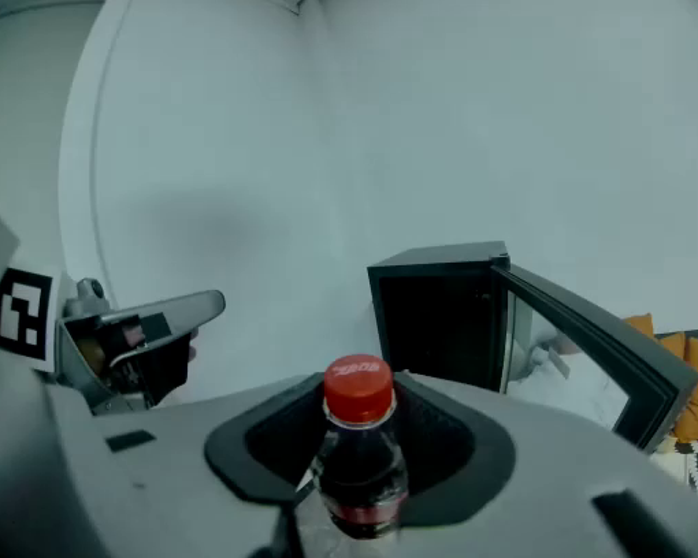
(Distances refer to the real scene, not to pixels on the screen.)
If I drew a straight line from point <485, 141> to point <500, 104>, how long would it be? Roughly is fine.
Around 17 centimeters.
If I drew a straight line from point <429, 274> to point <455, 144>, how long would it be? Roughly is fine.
Around 59 centimeters.
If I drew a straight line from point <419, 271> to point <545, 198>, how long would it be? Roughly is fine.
Around 61 centimeters.
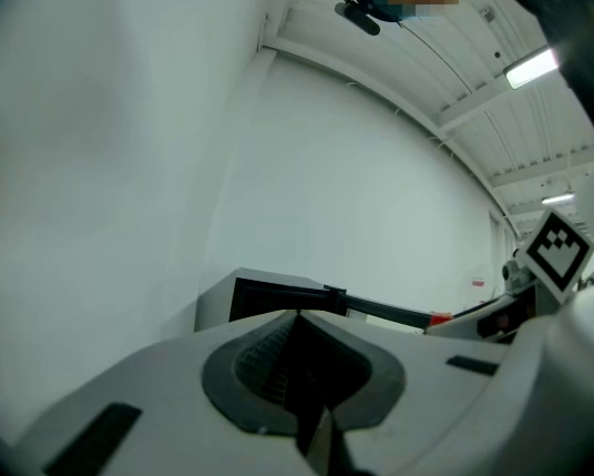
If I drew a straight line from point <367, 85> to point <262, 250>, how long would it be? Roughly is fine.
Around 185 centimeters.
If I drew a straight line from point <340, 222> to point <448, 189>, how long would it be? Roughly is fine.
Around 169 centimeters.
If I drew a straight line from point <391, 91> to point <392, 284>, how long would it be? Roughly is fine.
Around 187 centimeters.
